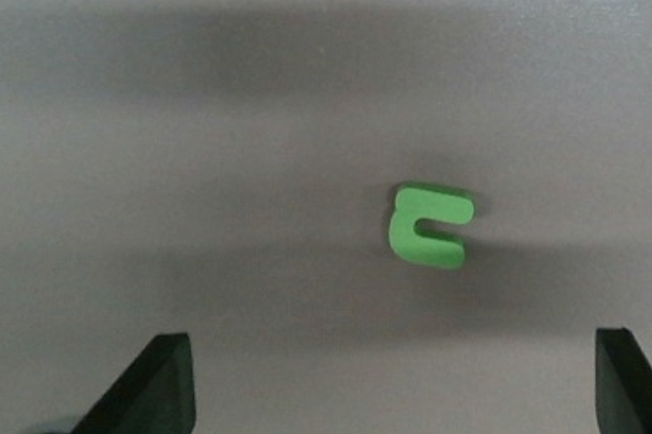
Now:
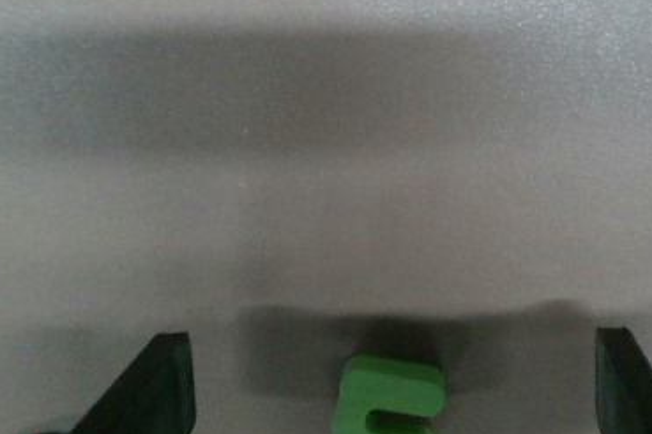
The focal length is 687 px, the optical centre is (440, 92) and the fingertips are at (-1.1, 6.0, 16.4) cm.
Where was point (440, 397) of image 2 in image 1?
[470, 209]
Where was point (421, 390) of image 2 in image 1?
[456, 204]
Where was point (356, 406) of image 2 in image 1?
[407, 215]
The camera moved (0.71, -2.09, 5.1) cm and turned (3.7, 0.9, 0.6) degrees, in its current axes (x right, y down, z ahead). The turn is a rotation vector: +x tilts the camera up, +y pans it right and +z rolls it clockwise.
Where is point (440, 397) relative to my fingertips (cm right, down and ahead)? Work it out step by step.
Match in image 1: (470, 209)
Lens distortion: small
With the camera's turn undone = (470, 209) rotated by (-3.7, -0.9, -0.6) degrees = (461, 255)
Shift in y = 255 - 397 = -142 px
Pixels from centre = 255 - 92 = 163 px
Depth = (focal length * move down - pixels from centre * move ahead) / shift = (687 * (-2.09) - 163 * 5.1) / (-142) = (-1435.83 - 831.3) / (-142) = -2267.13 / (-142) = 16.0 cm
Right of the camera = (x - centre x) * depth / focal length = (440 - 440) * 16.0 / 687 = 0.0 cm
Down from the camera = (y - centre y) * depth / focal length = (397 - 92) * 16.0 / 687 = 7.1 cm
From the fingertips = (right, down, depth) - fingertips = (0.0, 7.1, 16.0) - (-1.1, 6.0, 16.4) = (1.1, 1.1, -0.4) cm
Between the fingers? maybe
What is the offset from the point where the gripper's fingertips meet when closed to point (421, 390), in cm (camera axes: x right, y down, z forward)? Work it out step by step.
Match in image 1: (456, 204)
Lens distortion: small
With the camera's turn undone = (456, 204) rotated by (-3.7, -0.9, -0.6) degrees = (447, 250)
Shift in y = 250 - 390 = -140 px
Pixels from centre = 250 - 92 = 158 px
Depth = (focal length * move down - pixels from centre * move ahead) / shift = (687 * (-2.09) - 158 * 5.1) / (-140) = (-1435.83 - 805.8) / (-140) = -2241.63 / (-140) = 16.0 cm
Right of the camera = (x - centre x) * depth / focal length = (421 - 440) * 16.0 / 687 = -0.4 cm
Down from the camera = (y - centre y) * depth / focal length = (390 - 92) * 16.0 / 687 = 6.9 cm
From the fingertips = (right, down, depth) - fingertips = (-0.4, 6.9, 16.0) - (-1.1, 6.0, 16.4) = (0.7, 0.9, -0.4) cm
Between the fingers? maybe
